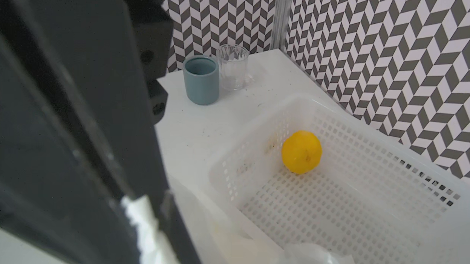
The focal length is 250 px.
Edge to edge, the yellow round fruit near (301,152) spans 7.4 cm.
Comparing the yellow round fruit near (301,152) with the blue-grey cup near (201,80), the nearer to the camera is the yellow round fruit.
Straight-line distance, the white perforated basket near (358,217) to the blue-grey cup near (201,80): 40.1 cm.
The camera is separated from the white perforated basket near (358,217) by 45.2 cm.
